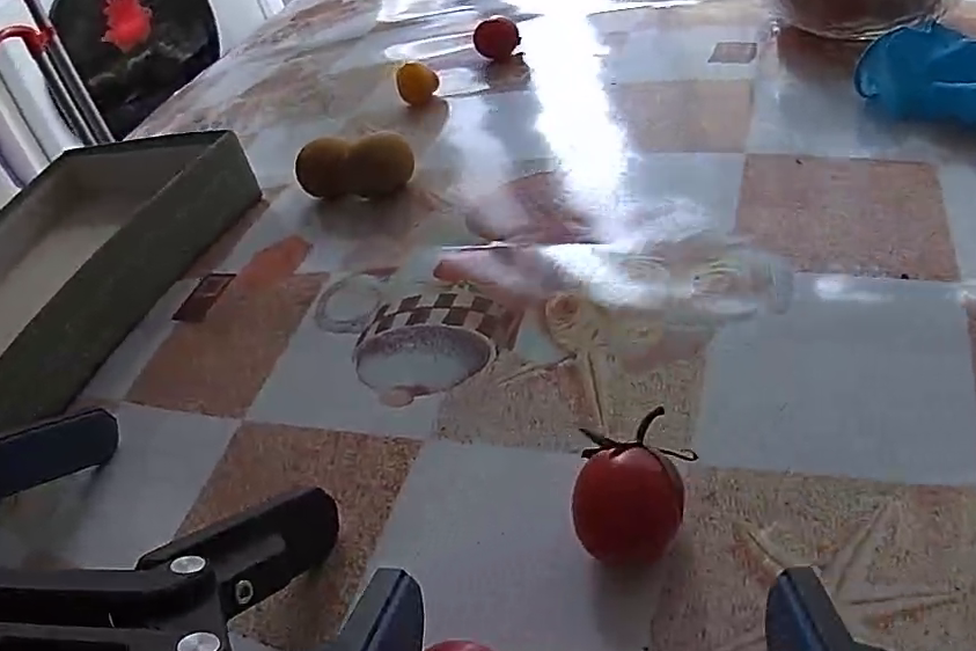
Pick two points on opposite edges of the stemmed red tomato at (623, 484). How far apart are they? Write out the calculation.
Real size ≈ 2.1 cm
Opposite edges: (577, 476), (684, 495)
Size in pixels = √((684 - 577)² + (495 - 476)²) = 109 px
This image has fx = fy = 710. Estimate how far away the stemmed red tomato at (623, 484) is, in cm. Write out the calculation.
Depth = focal length · real size / size in pixels = 710 · 2.1 / 109 = 13.7 cm
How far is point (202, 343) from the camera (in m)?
0.22
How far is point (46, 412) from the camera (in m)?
0.21
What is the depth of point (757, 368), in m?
0.17
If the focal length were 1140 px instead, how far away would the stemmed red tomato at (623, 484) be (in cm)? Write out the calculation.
Depth = focal length · real size / size in pixels = 1140 · 2.1 / 109 = 22.0 cm
